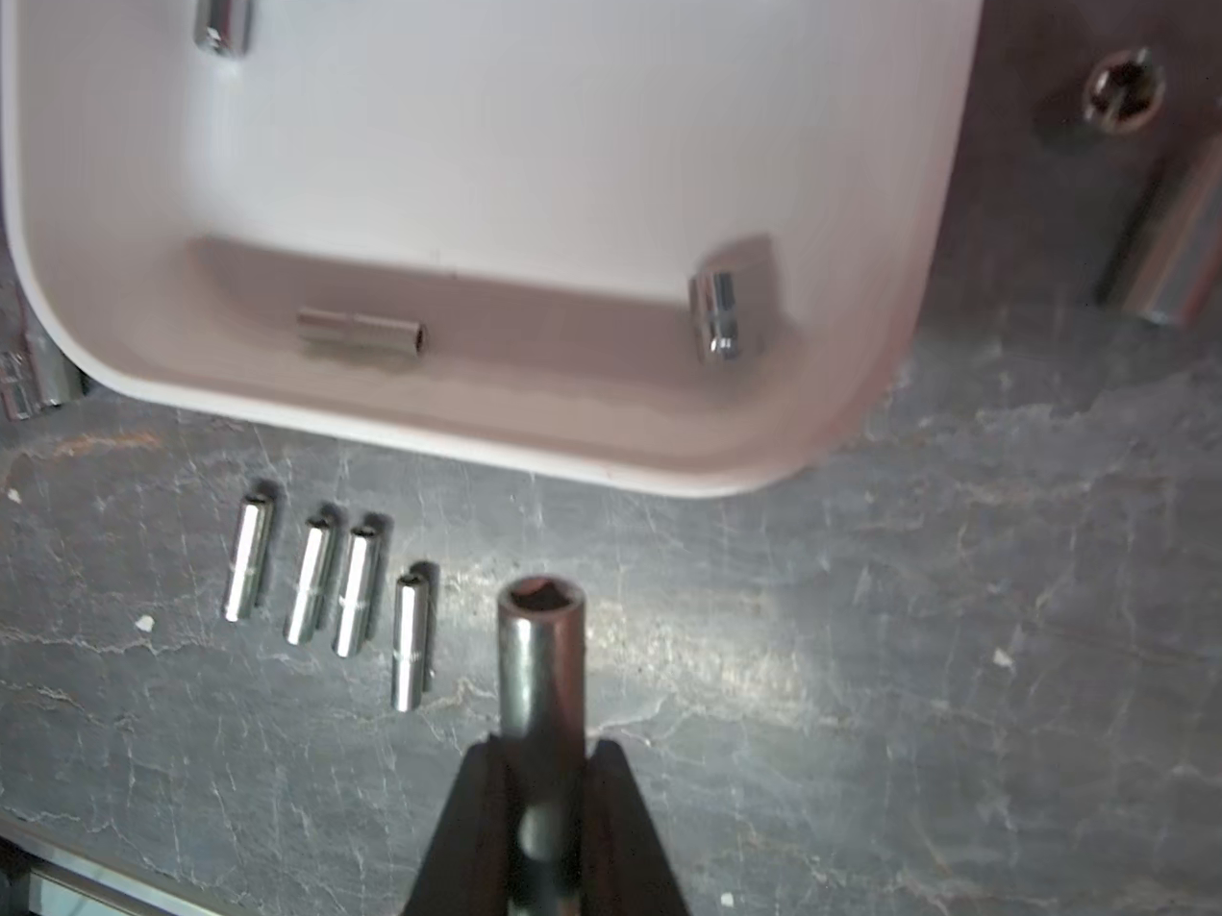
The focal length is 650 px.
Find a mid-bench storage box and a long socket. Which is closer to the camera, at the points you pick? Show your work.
Mid-bench storage box: pixel (13, 179), depth ≈ 18.5 cm
Long socket: pixel (536, 649), depth ≈ 8.6 cm
Compare the depths: 8.6 < 18.5
Closer to the camera: long socket
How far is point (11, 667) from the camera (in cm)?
29.9
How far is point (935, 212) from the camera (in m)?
0.138
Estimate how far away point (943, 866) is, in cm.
22.0
